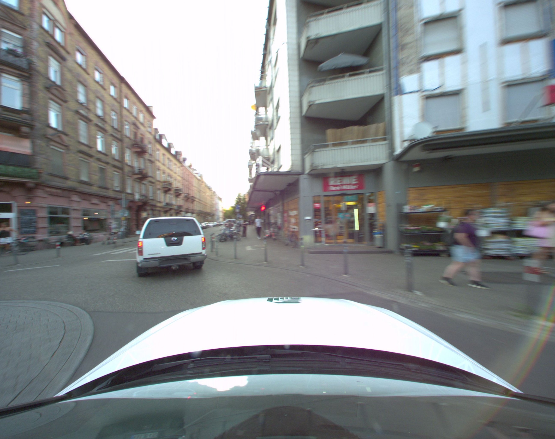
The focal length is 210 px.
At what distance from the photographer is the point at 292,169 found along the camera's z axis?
32.2 feet

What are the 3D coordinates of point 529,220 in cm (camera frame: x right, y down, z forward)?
(599, 6, 502)

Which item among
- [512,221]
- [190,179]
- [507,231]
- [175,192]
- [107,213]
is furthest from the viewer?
[190,179]

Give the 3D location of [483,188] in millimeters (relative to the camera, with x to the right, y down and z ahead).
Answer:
(7055, -1043, 7261)

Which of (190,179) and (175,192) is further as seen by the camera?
(190,179)

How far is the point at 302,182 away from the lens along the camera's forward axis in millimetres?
9769

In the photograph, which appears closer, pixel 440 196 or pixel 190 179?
pixel 440 196

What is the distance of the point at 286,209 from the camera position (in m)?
12.8

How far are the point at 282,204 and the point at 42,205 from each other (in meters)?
16.5

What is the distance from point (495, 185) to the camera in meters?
7.19

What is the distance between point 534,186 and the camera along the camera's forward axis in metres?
6.94

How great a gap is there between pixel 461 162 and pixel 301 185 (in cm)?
595

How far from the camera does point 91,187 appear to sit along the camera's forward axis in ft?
63.1

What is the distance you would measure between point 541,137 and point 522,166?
184 cm

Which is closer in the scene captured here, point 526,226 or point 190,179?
point 526,226

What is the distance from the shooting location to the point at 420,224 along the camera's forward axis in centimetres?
746

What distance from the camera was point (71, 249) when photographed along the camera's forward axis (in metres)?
14.5

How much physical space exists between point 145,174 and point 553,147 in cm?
3469

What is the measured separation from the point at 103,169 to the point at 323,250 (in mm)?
24505

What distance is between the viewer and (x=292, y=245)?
10773mm

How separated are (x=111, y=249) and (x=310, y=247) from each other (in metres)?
14.4

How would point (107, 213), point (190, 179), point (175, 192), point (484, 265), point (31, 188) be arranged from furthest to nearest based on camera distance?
point (190, 179)
point (175, 192)
point (107, 213)
point (31, 188)
point (484, 265)

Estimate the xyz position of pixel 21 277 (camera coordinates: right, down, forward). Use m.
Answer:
(-8.28, 1.86, 6.63)
